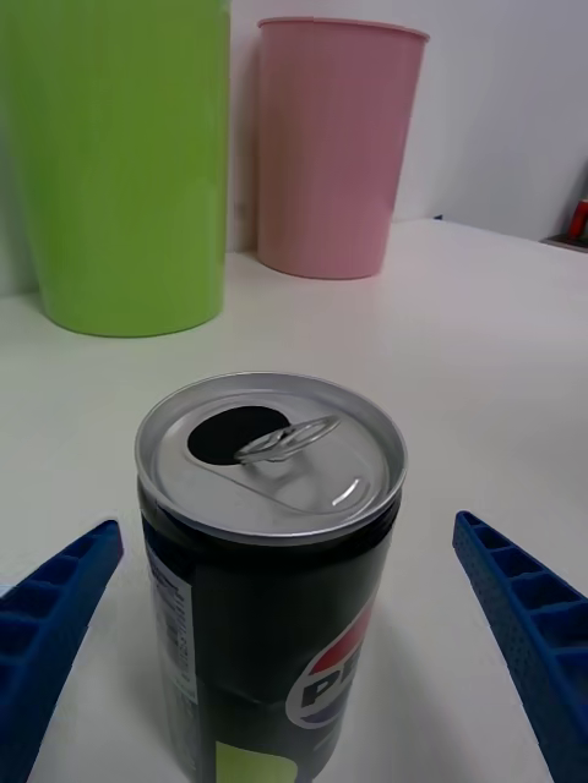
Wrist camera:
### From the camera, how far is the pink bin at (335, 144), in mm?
Around 446mm.

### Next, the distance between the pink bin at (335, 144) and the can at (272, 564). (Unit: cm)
Around 45.4cm.

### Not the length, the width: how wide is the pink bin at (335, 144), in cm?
Around 14.8cm.

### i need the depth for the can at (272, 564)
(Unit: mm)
Around 77mm.

